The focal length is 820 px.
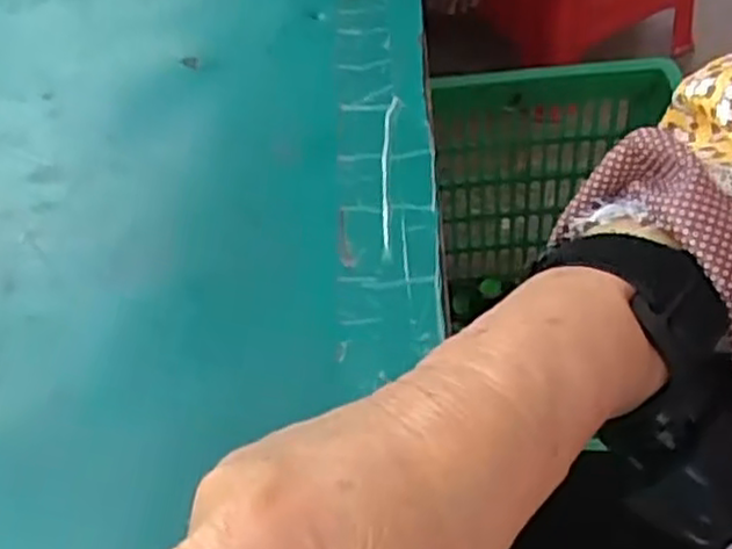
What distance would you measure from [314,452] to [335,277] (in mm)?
183

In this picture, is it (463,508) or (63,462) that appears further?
(63,462)

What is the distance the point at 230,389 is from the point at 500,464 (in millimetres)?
172

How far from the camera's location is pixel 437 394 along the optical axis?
20.9 centimetres

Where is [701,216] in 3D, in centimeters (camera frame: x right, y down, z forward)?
(10.4, -1.8, 24.7)

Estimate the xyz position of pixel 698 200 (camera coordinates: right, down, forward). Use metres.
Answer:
(0.104, -0.023, 0.249)

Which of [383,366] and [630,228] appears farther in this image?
[383,366]

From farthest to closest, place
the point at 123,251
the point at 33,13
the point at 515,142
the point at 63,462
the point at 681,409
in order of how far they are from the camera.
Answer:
the point at 515,142 → the point at 33,13 → the point at 123,251 → the point at 63,462 → the point at 681,409

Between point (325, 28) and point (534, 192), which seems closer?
point (325, 28)

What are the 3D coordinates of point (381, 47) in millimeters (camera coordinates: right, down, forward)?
(9, -132, 475)

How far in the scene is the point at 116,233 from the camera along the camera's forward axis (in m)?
0.40

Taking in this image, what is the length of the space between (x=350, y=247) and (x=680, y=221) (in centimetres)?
17.1

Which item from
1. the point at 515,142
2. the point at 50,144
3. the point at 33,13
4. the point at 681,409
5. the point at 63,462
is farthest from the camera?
the point at 515,142

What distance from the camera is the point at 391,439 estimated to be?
194mm

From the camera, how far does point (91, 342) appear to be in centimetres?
36.1

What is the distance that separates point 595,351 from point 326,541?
8.9 centimetres

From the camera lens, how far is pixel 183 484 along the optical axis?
1.061 ft

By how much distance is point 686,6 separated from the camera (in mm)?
1383

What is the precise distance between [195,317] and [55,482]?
0.09m

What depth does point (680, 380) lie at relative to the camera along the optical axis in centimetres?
24.6

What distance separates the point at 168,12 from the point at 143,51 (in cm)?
4.3

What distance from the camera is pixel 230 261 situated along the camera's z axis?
1.259 feet

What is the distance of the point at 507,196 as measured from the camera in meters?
1.02
